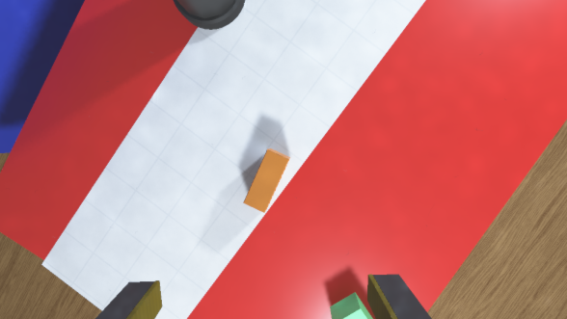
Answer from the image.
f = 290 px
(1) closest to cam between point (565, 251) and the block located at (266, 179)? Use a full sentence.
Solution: Point (565, 251) and the block located at (266, 179) differ in depth, and the closer of them is the block located at (266, 179).
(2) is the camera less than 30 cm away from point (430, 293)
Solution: no
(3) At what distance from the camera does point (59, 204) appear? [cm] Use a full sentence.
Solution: As far as I can tell, point (59, 204) is 40.4 cm from the camera.
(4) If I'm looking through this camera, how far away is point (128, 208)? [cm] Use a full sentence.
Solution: The camera's distance to point (128, 208) comes out to 39.6 cm.
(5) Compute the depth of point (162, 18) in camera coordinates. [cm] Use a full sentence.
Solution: Along the camera's viewing axis, point (162, 18) is 37.7 cm out.
